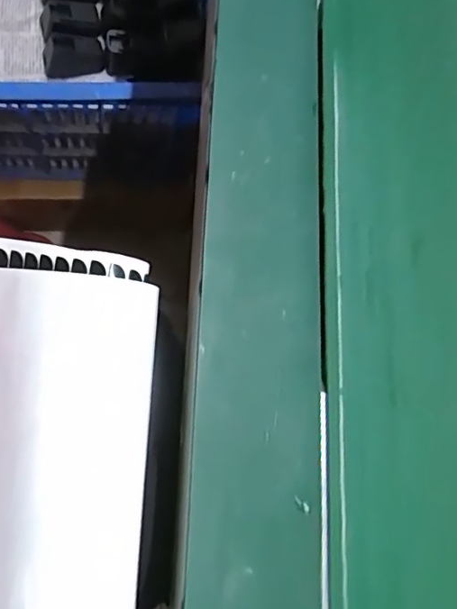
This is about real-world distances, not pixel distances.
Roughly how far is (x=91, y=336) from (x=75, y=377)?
0.018m

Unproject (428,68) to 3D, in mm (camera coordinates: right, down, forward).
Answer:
(659, -795, 1821)

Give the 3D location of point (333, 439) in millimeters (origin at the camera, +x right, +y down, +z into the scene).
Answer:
(40, 52, 253)

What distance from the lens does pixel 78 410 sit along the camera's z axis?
230mm

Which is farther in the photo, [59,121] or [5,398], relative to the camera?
[59,121]

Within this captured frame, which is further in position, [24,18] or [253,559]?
[24,18]

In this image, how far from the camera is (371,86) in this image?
80.09 inches

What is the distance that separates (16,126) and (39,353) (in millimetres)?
406

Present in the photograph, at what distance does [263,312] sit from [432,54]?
1856mm

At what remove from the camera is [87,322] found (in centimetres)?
23.1

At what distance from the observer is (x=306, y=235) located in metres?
0.266

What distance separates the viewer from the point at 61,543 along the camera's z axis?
0.753 feet

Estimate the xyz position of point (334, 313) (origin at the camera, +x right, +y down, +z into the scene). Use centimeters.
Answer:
(4.4, 0.1, 25.7)

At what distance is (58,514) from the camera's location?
0.230 metres

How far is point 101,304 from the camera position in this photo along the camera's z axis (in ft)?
0.762

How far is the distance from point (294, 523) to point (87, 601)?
85mm

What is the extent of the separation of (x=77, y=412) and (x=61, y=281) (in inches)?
2.13

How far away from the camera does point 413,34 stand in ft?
5.799

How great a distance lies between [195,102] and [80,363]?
1.057ft

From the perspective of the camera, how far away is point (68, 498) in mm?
230
